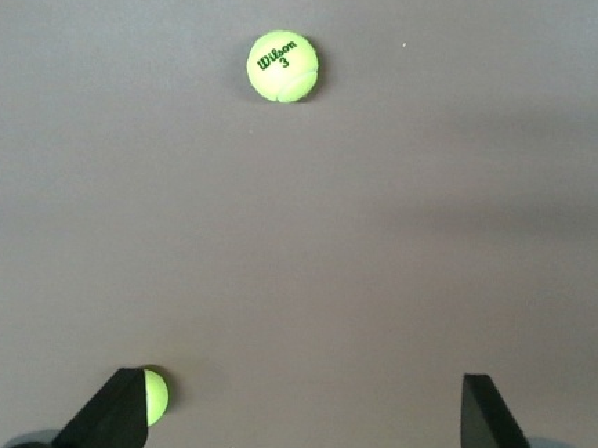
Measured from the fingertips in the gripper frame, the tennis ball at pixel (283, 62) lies 4.1 centimeters to the left, 16.0 centimeters up and 34.7 centimeters forward.
